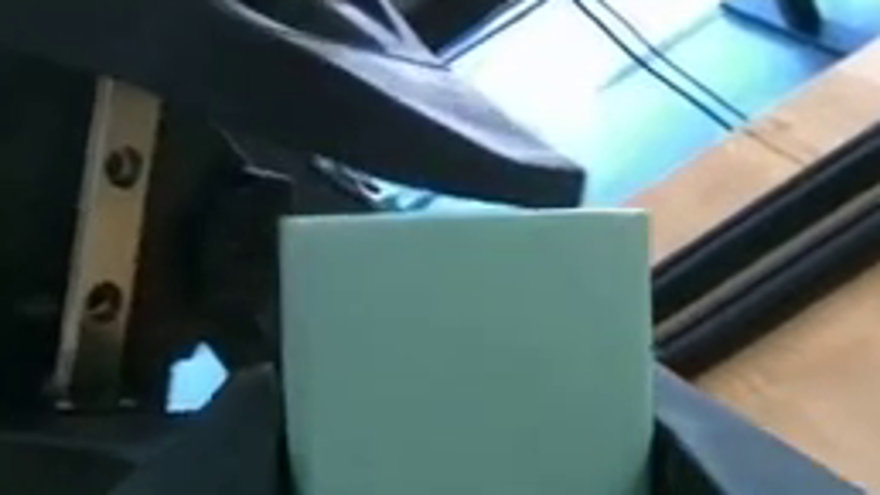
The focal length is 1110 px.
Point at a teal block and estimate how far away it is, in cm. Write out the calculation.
Position in the image: (468, 319)
Edge pixels: (288, 409), (650, 401)
Span in the image = √((650 − 288)² + (409 − 401)²) = 362 px
Physical span ≈ 2.9 cm
Depth = focal length × physical span / span in the image = 1110 × 2.9 / 362 = 8.9 cm
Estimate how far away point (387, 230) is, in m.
0.090
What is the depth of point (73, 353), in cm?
15.8
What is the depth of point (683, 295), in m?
0.581
